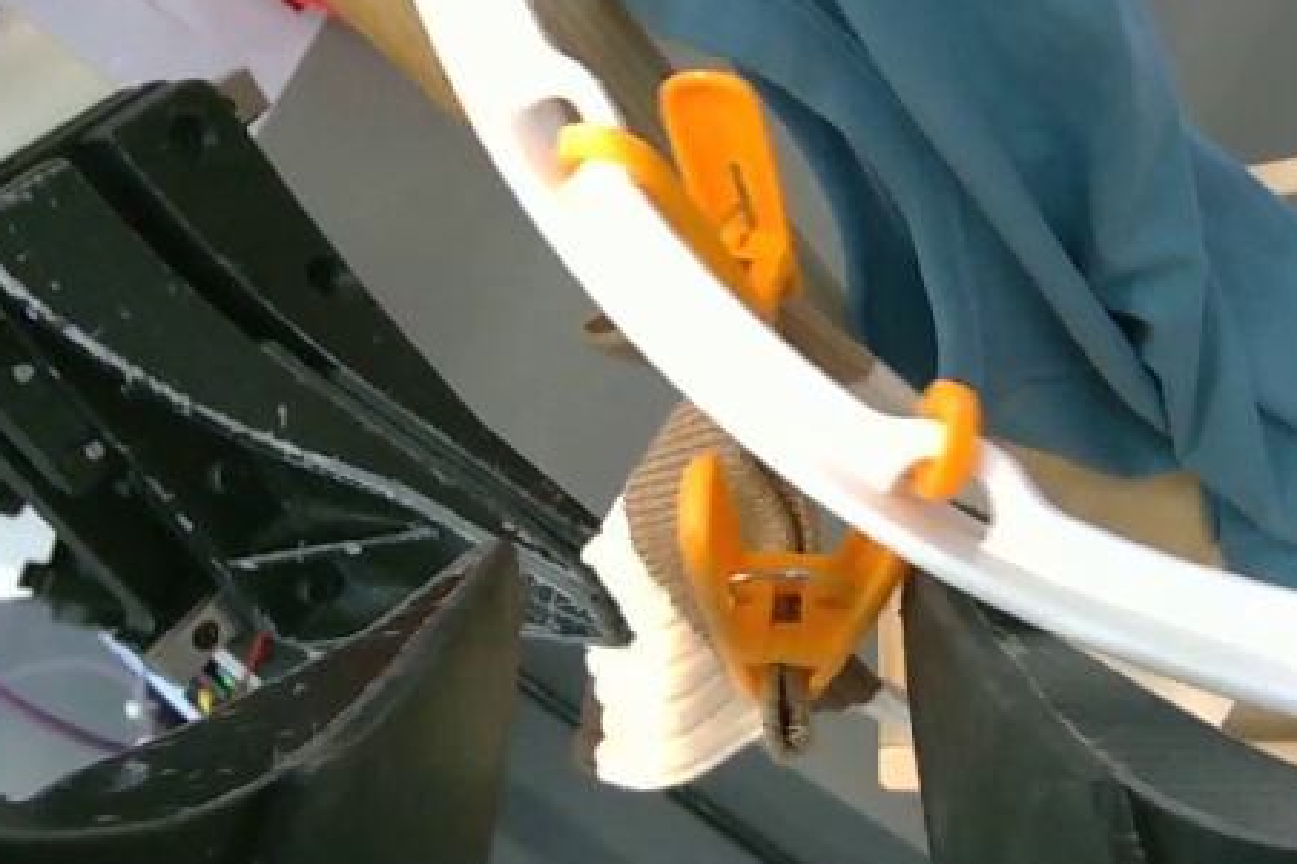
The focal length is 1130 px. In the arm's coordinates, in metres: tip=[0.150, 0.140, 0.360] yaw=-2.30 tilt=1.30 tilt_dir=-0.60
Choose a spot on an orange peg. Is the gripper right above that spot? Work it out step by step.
Orange peg: pixel (790, 615)
Spot straight below the gripper: (716, 566)
Gap right in the image: about 0.006 m
Gap up in the image: about -0.005 m
Image right, in the arm's axes = (cos(yaw), sin(yaw)) = (cos(-2.30), sin(-2.30)) = (-0.666, -0.746)
Image up, in the arm's axes = (-sin(yaw), cos(yaw)) = (0.746, -0.666)
Move = gap right * image right + gap up * image up = 0.006 * (-0.666, -0.746) + (-0.005) * (0.746, -0.666) = (-0.008, -0.001) m
New position = tip + move = (0.150, 0.140) + (-0.008, -0.001) = (0.142, 0.139) m
Length of the move = sqrt((-0.008)^2 + (-0.001)^2) = 0.008 m
Lined up (within 0.02 m)? 0.008 < 0.02, so yes
